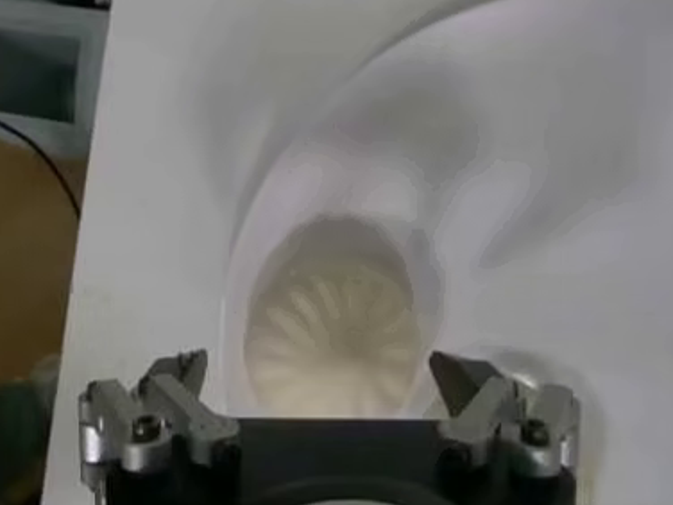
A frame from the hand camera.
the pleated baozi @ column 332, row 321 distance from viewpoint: 23.4 centimeters.
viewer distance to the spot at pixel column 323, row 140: 25.7 centimeters.
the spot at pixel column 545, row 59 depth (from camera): 25.2 centimeters.
